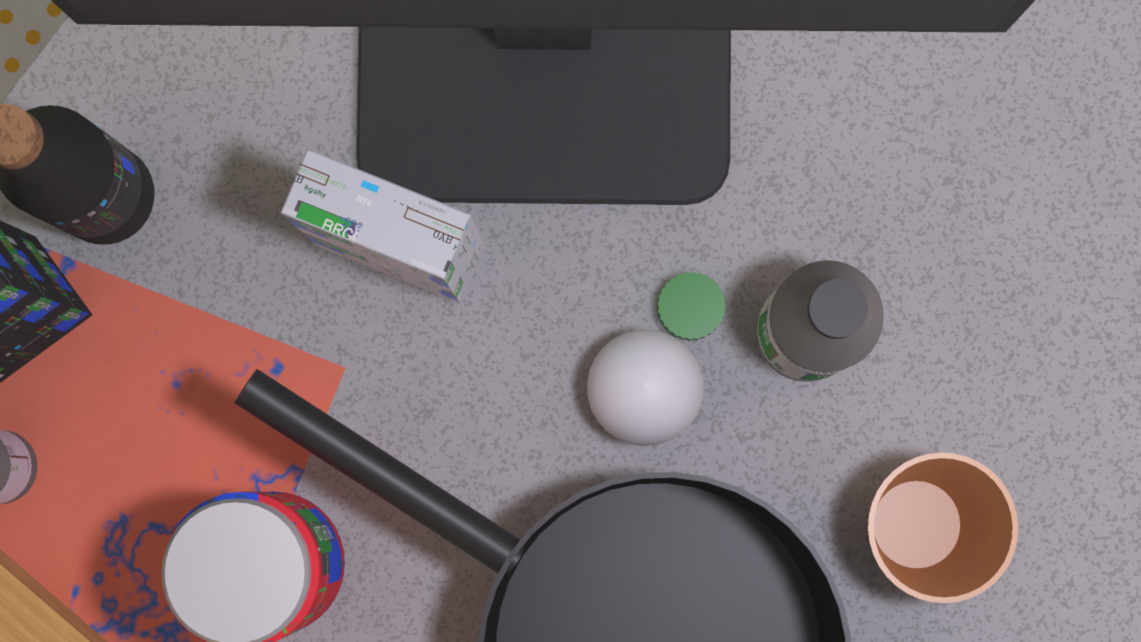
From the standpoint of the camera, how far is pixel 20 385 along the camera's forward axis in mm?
1339

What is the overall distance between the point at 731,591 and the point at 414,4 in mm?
395

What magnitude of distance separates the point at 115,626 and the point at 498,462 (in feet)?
0.798

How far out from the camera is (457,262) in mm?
1216

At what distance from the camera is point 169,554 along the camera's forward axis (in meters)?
1.179

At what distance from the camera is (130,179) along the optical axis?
127.6 centimetres

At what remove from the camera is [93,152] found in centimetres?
119.9

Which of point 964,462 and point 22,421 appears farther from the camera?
point 22,421

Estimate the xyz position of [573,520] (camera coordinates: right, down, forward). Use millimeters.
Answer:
(2, 116, 1328)

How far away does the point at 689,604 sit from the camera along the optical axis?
1.324m

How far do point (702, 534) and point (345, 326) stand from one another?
0.243 metres

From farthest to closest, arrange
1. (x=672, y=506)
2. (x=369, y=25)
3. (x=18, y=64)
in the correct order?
(x=18, y=64) > (x=672, y=506) > (x=369, y=25)

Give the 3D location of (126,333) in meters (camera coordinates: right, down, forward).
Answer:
(-0.262, 0.007, 1.341)

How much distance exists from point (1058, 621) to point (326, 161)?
50.6 cm

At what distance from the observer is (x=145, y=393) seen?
4.392 feet

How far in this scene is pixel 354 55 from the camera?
135.3 cm

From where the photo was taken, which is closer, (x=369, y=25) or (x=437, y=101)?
(x=369, y=25)
